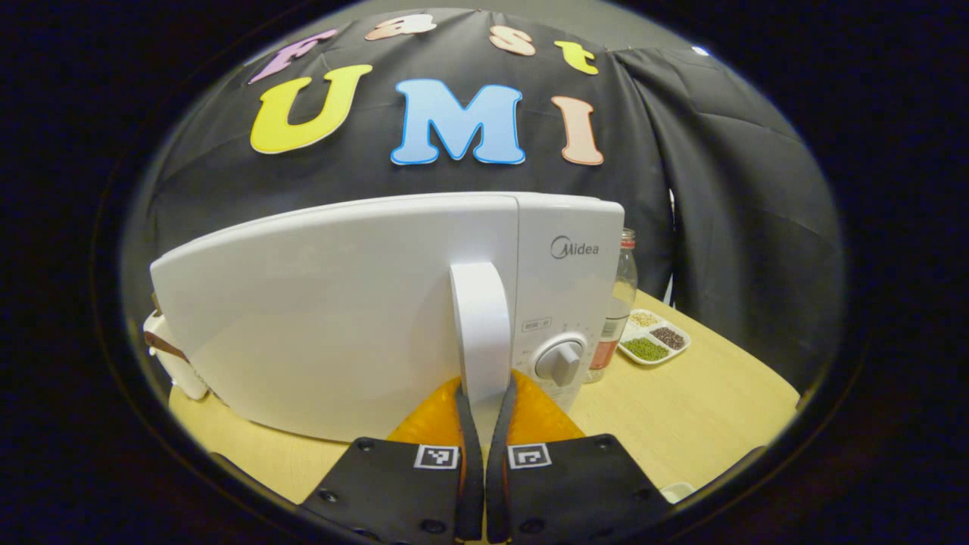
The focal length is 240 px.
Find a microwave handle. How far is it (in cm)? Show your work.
Location: (478, 325)
Endpoints: (459, 339), (510, 333)
Apparent size = sqrt((510 - 459)**2 + (339 - 333)**2) = 51 px
Physical size ~ 2.2 cm
Distance from the camera = focal length * physical size / apparent size = 240 * 2.2 / 51 = 10.4 cm
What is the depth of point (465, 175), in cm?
58.8
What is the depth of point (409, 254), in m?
0.107
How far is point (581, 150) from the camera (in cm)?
65.3
